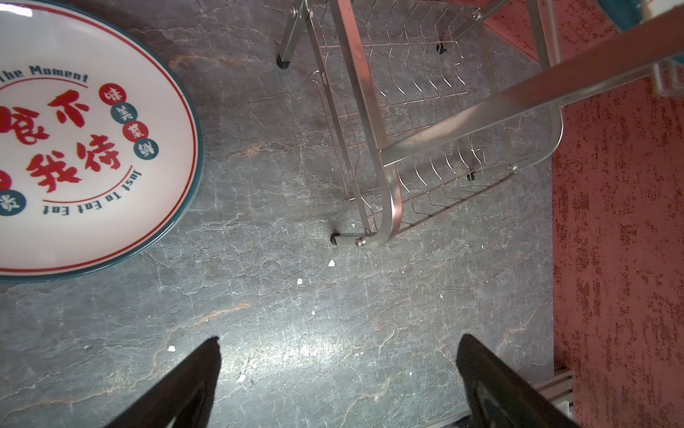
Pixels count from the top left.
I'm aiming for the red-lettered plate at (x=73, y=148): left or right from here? left
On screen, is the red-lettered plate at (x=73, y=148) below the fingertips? no
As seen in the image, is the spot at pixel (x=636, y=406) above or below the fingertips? below
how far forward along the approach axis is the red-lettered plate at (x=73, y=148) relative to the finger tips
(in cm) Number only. 13.7
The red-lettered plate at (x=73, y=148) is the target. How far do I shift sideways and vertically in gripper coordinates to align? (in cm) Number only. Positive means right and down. -21.9, -4.3
